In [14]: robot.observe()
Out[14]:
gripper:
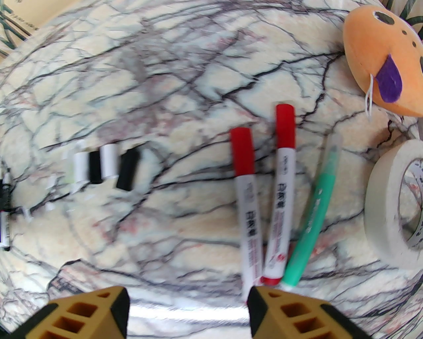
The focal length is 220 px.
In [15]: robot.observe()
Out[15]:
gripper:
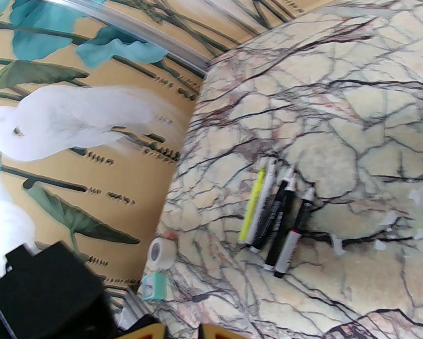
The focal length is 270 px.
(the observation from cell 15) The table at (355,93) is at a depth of 330 mm.
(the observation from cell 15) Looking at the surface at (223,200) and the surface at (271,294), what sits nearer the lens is the surface at (271,294).
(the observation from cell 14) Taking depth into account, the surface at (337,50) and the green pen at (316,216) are 185 mm apart.
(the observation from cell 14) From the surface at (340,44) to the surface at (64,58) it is 386 mm.
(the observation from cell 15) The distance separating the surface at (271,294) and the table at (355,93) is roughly 303 mm.
